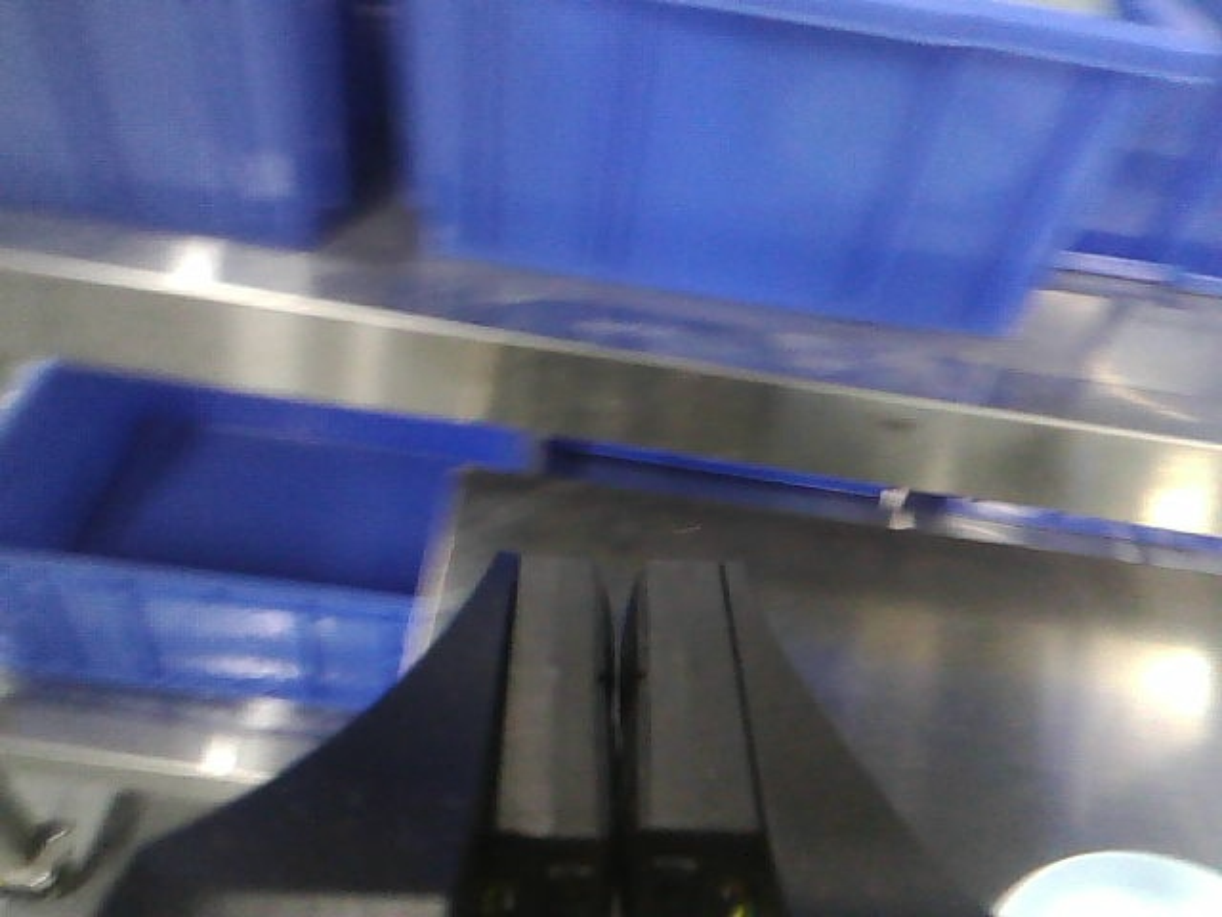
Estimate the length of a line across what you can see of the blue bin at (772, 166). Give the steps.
Real size ≈ 31.5 cm
Opposite edges: (411, 166), (1106, 166)
Size in pixels = 1106 - 411 = 695 px
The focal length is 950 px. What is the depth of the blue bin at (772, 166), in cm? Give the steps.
Distance from the camera = focal length · real size / size in pixels = 950 · 31.5 / 695 = 43.1 cm
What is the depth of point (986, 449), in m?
0.46
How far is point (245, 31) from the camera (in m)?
0.39
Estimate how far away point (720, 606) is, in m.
0.11
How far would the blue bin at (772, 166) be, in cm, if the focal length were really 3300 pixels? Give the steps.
Distance from the camera = focal length · real size / size in pixels = 3300 · 31.5 / 695 = 149.6 cm
